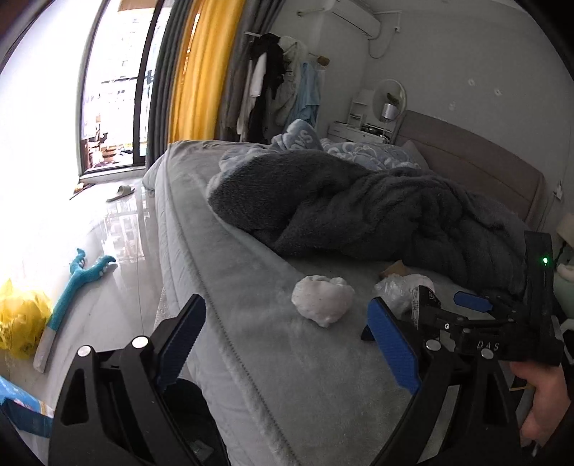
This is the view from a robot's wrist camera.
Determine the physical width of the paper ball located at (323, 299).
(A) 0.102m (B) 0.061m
B
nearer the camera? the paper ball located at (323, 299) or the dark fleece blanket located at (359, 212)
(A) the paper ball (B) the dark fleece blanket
A
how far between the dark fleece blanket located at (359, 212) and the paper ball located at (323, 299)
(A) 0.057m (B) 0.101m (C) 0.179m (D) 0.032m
C
